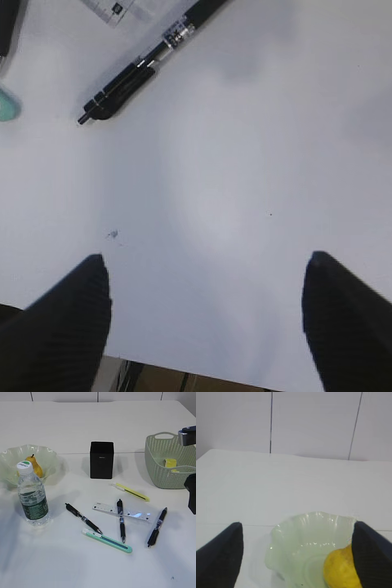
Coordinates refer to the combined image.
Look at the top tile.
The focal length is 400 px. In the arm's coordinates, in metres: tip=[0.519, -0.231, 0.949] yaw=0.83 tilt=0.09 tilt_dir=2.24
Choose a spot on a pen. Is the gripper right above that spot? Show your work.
Pen: at (153, 57)
Spot straight below the gripper: (197, 140)
Gap right in the picture ≈ -0.027 m
Gap up in the picture ≈ 0.053 m
Picture right, in the arm's axes = (cos(yaw), sin(yaw)) = (cos(0.83), sin(0.83)) = (0.675, 0.738)
Picture up, in the arm's axes = (-sin(yaw), cos(yaw)) = (-0.738, 0.675)
Move = gap right · picture right + gap up · picture up = -0.027 · (0.675, 0.738) + 0.053 · (-0.738, 0.675) = (-0.057, 0.016) m
Target = tip + move = (0.519, -0.231) + (-0.057, 0.016) = (0.462, -0.215) m
Distance to move = √((-0.057)² + 0.016²) = 0.059 m
Lined up (within 0.02 m)? 0.059 ≥ 0.02, so no
